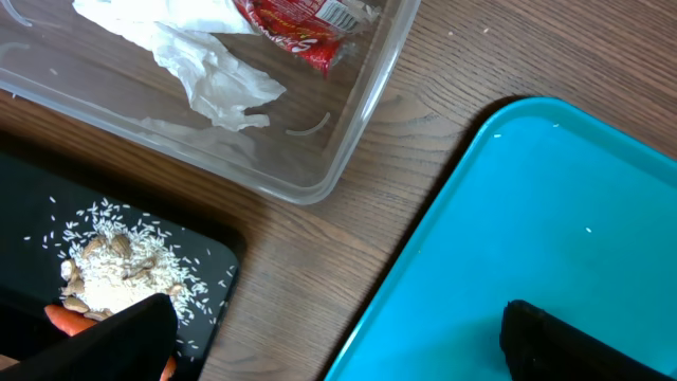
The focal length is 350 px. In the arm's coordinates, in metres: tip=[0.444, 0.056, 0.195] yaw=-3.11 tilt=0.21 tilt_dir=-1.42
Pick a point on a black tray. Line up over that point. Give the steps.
Black tray: at (43, 178)
Spot straight below the gripper: (345, 172)
Error right in the picture ≈ -0.261 m
Error up in the picture ≈ -0.009 m
Picture right, in the arm's axes = (cos(yaw), sin(yaw)) = (cos(-3.11), sin(-3.11)) = (-1.000, -0.032)
Picture up, in the arm's axes = (-sin(yaw), cos(yaw)) = (0.032, -1.000)
Move = error right × picture right + error up × picture up = -0.261 × (-1.000, -0.032) + (-0.009) × (0.032, -1.000) = (0.261, 0.017) m
Goal = tip + move = (0.444, 0.056) + (0.261, 0.017) = (0.705, 0.073) m
Length of the move = √(0.261² + 0.017²) = 0.262 m
Already lined up (within 0.02 m)? 0.262 ≥ 0.02, so no
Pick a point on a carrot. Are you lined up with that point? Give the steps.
Carrot: at (67, 319)
Spot straight below the gripper: (345, 172)
Error right in the picture ≈ -0.260 m
Error up in the picture ≈ -0.142 m
Picture right, in the arm's axes = (cos(yaw), sin(yaw)) = (cos(-3.11), sin(-3.11)) = (-1.000, -0.032)
Picture up, in the arm's axes = (-sin(yaw), cos(yaw)) = (0.032, -1.000)
Move = error right × picture right + error up × picture up = -0.260 × (-1.000, -0.032) + (-0.142) × (0.032, -1.000) = (0.255, 0.150) m
Goal = tip + move = (0.444, 0.056) + (0.255, 0.150) = (0.699, 0.206) m
Length of the move = √(0.255² + 0.150²) = 0.296 m
Lined up (within 0.02 m)? 0.296 ≥ 0.02, so no
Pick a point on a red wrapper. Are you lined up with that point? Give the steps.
Red wrapper: at (307, 25)
Spot straight below the gripper: (345, 172)
Error right in the picture ≈ -0.026 m
Error up in the picture ≈ 0.105 m
Picture right, in the arm's axes = (cos(yaw), sin(yaw)) = (cos(-3.11), sin(-3.11)) = (-1.000, -0.032)
Picture up, in the arm's axes = (-sin(yaw), cos(yaw)) = (0.032, -1.000)
Move = error right × picture right + error up × picture up = -0.026 × (-1.000, -0.032) + 0.105 × (0.032, -1.000) = (0.029, -0.104) m
Goal = tip + move = (0.444, 0.056) + (0.029, -0.104) = (0.473, -0.048) m
Length of the move = √(0.029² + (-0.104)²) = 0.108 m
Lined up (within 0.02 m)? 0.108 ≥ 0.02, so no
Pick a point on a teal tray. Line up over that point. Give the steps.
Teal tray: at (546, 231)
Spot straight below the gripper: (345, 172)
Error right in the picture ≈ 0.172 m
Error up in the picture ≈ -0.046 m
Picture right, in the arm's axes = (cos(yaw), sin(yaw)) = (cos(-3.11), sin(-3.11)) = (-1.000, -0.032)
Picture up, in the arm's axes = (-sin(yaw), cos(yaw)) = (0.032, -1.000)
Move = error right × picture right + error up × picture up = 0.172 × (-1.000, -0.032) + (-0.046) × (0.032, -1.000) = (-0.173, 0.040) m
Goal = tip + move = (0.444, 0.056) + (-0.173, 0.040) = (0.271, 0.096) m
Length of the move = √((-0.173)² + 0.040²) = 0.178 m
Already lined up (within 0.02 m)? 0.178 ≥ 0.02, so no
